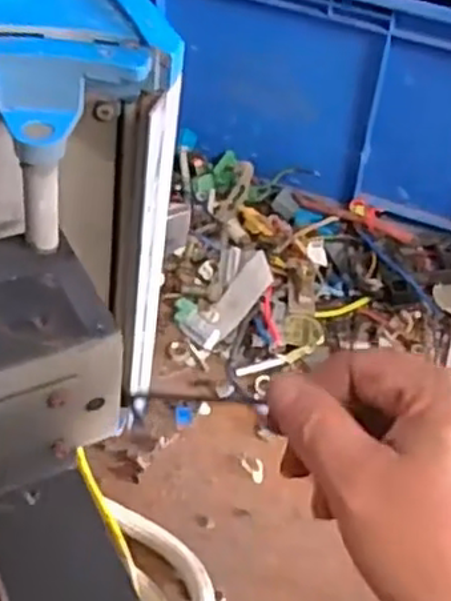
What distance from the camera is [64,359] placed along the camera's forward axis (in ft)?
1.079

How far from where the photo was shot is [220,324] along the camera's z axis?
565 mm

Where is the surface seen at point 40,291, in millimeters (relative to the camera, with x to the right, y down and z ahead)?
(-78, -4, 350)

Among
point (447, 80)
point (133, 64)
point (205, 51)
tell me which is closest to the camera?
point (133, 64)

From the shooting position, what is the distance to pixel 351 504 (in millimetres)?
257

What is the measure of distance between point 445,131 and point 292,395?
37.7 centimetres

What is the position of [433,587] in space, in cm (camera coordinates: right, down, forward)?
(6.1, 8.4, 24.2)

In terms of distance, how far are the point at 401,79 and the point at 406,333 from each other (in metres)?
0.187

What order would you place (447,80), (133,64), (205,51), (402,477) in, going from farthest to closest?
1. (205,51)
2. (447,80)
3. (133,64)
4. (402,477)

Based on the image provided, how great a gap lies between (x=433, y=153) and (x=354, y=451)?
40.5 centimetres

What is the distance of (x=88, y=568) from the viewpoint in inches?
13.93

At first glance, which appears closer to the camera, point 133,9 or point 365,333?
point 133,9

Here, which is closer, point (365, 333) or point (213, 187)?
point (365, 333)

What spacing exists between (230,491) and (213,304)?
0.143 metres

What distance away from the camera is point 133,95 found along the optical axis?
349mm

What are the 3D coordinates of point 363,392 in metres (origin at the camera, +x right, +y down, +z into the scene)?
(0.049, 0.032, 0.289)

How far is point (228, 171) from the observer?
668 millimetres

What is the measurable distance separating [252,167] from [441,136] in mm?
148

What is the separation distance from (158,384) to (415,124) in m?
0.274

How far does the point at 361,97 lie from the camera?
619mm

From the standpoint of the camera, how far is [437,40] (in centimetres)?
55.5

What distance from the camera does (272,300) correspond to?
57.5 cm
